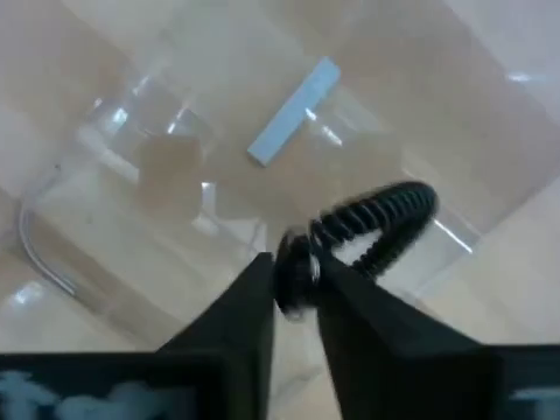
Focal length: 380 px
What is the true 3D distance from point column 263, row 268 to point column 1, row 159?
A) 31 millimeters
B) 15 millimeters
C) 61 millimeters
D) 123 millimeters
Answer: D)
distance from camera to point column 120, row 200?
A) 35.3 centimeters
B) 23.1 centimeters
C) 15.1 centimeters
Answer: C)
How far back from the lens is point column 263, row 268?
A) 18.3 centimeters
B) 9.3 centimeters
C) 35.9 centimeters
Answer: B)
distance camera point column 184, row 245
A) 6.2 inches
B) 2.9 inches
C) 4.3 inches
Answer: A)
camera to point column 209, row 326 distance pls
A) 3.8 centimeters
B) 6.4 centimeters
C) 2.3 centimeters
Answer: B)
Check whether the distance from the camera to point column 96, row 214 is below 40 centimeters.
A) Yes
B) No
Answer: A)
